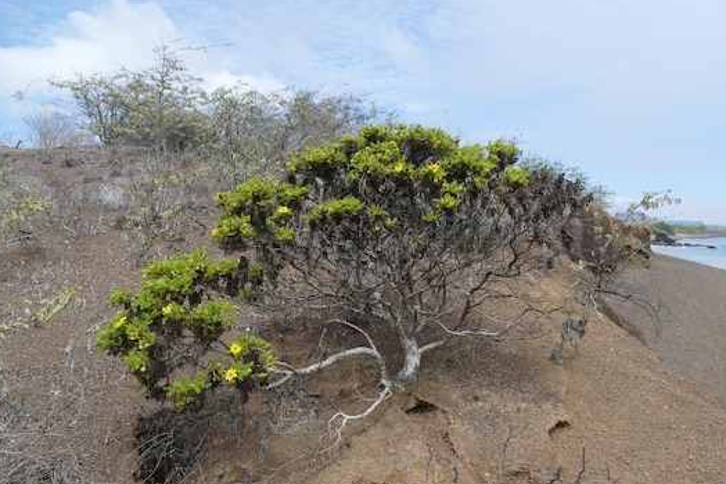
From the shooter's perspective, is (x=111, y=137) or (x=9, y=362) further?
(x=111, y=137)

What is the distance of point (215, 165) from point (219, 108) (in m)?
1.04

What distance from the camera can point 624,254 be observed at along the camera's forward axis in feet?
45.8

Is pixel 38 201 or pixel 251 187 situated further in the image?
pixel 38 201

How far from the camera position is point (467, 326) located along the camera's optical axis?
612 centimetres

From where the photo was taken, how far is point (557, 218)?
4812 mm

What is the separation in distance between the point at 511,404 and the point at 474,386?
36cm

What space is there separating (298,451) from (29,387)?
2488 mm

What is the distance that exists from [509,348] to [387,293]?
55.6 inches

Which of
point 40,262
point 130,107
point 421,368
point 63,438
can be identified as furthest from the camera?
point 130,107

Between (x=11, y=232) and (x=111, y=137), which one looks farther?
(x=111, y=137)

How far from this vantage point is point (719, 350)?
974cm

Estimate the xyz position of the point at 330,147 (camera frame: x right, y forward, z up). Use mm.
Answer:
(-256, 4502, 744)

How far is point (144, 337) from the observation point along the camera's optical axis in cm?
353

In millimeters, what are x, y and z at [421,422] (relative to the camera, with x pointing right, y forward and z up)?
(484, 4574, -1477)

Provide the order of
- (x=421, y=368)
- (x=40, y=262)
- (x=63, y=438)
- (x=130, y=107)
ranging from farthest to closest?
1. (x=130, y=107)
2. (x=40, y=262)
3. (x=421, y=368)
4. (x=63, y=438)

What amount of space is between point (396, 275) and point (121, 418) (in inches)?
99.7

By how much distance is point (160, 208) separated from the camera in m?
8.39

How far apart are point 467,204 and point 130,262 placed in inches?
198

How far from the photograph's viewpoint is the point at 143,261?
7.44 m

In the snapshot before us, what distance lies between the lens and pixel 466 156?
4221mm

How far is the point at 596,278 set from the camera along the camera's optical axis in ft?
34.2

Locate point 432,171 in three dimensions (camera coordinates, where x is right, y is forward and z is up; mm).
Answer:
(515, 4149, 517)
